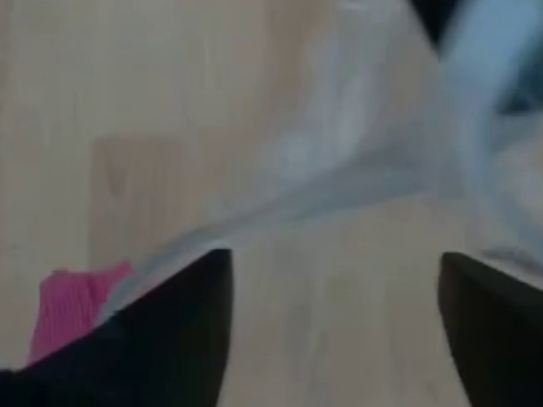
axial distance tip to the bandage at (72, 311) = 0.102 metres
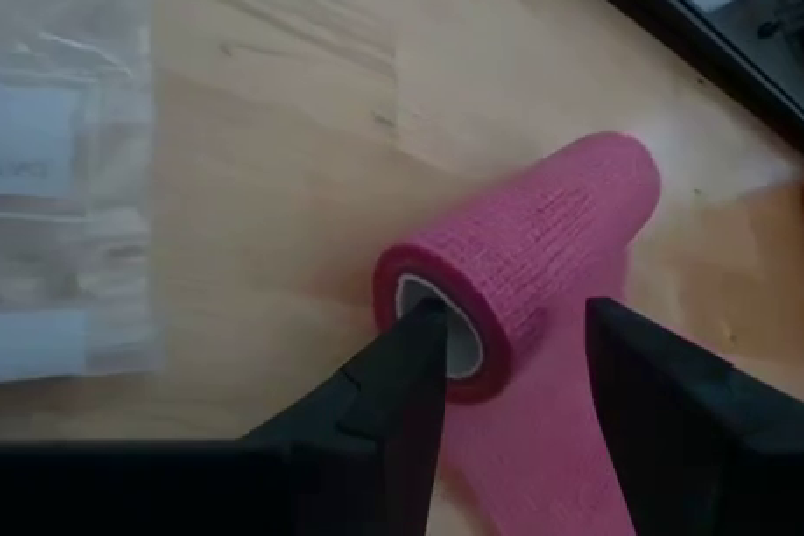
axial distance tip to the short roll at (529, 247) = 0.018 metres
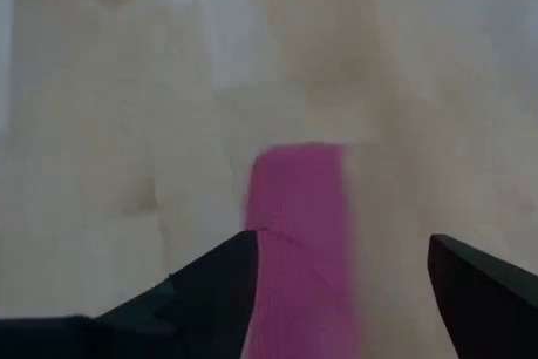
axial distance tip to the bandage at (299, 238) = 0.075 metres
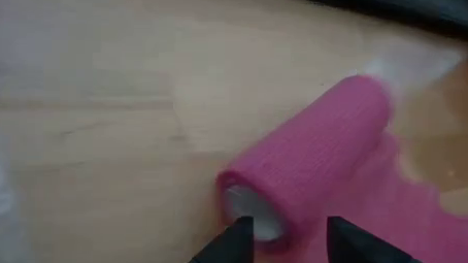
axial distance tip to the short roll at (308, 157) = 0.028 metres
